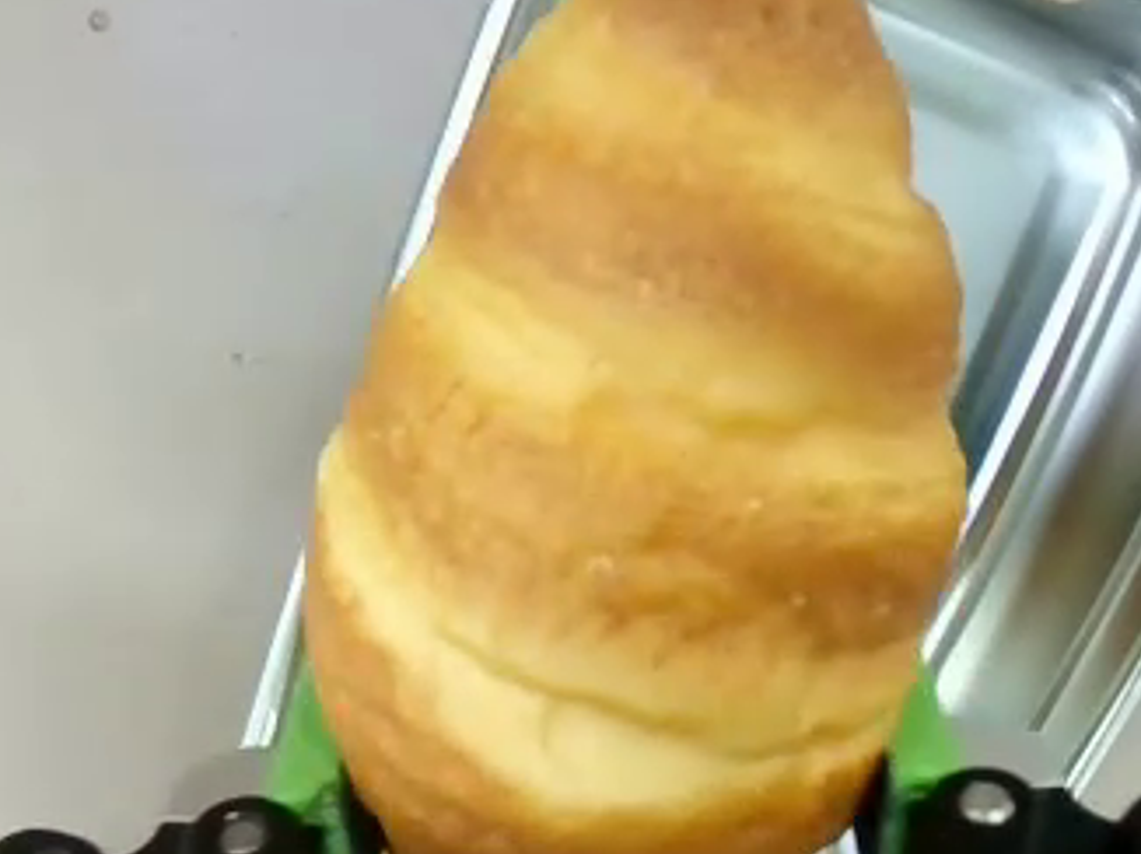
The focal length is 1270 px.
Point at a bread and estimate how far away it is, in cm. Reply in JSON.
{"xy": [642, 474], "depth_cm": 9.5}
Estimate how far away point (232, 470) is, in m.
0.223
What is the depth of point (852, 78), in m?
0.098
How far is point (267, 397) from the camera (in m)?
0.219
